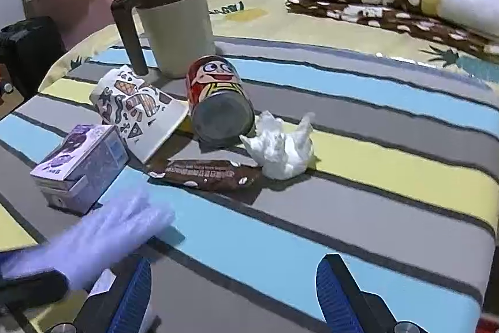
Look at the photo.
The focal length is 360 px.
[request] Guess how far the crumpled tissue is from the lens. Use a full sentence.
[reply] The photo places the crumpled tissue at a depth of 23.0 centimetres.
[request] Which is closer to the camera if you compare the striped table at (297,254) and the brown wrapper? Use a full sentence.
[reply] For the striped table versus the brown wrapper, closer to the camera is the striped table.
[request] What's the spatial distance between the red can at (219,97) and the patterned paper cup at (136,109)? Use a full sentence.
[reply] The vector from the red can to the patterned paper cup has a length of 7.3 centimetres.
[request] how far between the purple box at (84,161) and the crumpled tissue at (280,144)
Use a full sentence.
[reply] As the crow flies, the purple box to the crumpled tissue is 14.8 centimetres.
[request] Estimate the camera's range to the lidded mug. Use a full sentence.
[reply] From where the picture was taken, the lidded mug is about 36.2 centimetres away.
